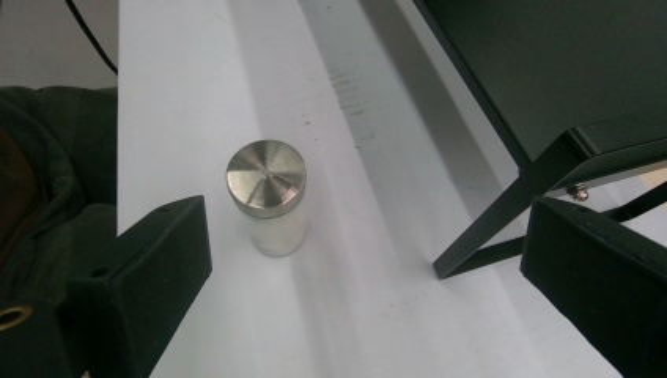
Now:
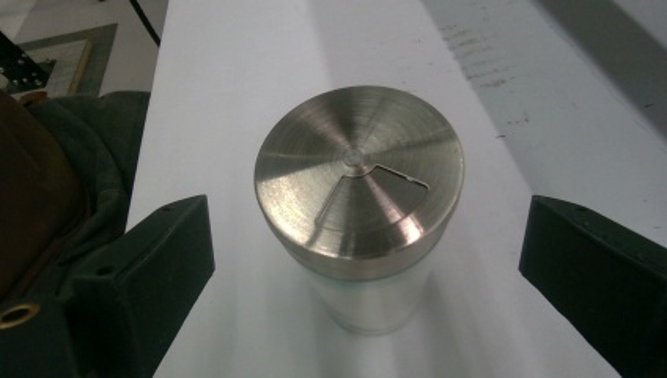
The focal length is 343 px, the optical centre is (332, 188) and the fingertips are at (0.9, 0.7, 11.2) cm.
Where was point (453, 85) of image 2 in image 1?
[333, 112]
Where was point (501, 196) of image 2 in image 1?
[353, 183]
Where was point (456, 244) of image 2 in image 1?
[325, 208]
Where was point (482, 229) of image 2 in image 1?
[342, 201]
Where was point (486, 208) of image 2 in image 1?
[345, 190]
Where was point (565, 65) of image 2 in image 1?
[399, 102]
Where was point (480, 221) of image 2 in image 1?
[342, 197]
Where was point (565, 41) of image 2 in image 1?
[401, 86]
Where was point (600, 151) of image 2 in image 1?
[409, 159]
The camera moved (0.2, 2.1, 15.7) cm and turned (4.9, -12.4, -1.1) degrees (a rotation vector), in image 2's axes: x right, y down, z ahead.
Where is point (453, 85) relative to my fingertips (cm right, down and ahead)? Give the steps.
Match in image 1: (333, 112)
Lens distortion: small
Corrected for the turn = (333, 112) rotated by (-4.9, 12.4, 1.1) degrees = (409, 142)
Shift in y = 142 − 85 = 57 px
Pixels from centre = 142 − 188 = -46 px
Depth = (focal length × move down − pixels from centre × move ahead) ÷ shift = (343 × 2.1 − (-46) × 15.7) ÷ 57 = (720.3 − (-722.2)) ÷ 57 = 1442.5 ÷ 57 = 25.3 cm
Right of the camera = (x − centre x) × depth ÷ focal length = (453 − 332) × 25.3 ÷ 343 = 8.9 cm
Down from the camera = (y − centre y) × depth ÷ focal length = (85 − 188) × 25.3 ÷ 343 = -7.6 cm
From the fingertips = (right, down, depth) − fingertips = (8.9, -7.6, 25.3) − (0.9, 0.7, 11.2) = (8.0, -8.3, 14.1) cm
Would the fingertips close on that exact spot? no
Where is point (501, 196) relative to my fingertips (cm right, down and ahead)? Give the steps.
Match in image 1: (353, 183)
Lens distortion: small
Corrected for the turn = (353, 183) rotated by (-4.9, 12.4, 1.1) degrees = (430, 214)
Shift in x = 430 − 501 = -71 px
Pixels from centre = 430 − 332 = 98 px
Depth = (focal length × move right − pixels from centre × move ahead) ÷ shift = (343 × 0.2 − 98 × 15.7) ÷ (-71) = (68.6 − 1538.6) ÷ (-71) = -1470 ÷ (-71) = 20.7 cm
Right of the camera = (x − centre x) × depth ÷ focal length = (501 − 332) × 20.7 ÷ 343 = 10.2 cm
Down from the camera = (y − centre y) × depth ÷ focal length = (196 − 188) × 20.7 ÷ 343 = 0.5 cm
From the fingertips = (right, down, depth) − fingertips = (10.2, 0.5, 20.7) − (0.9, 0.7, 11.2) = (9.3, -0.2, 9.5) cm
Would the fingertips close on that exact spot? no
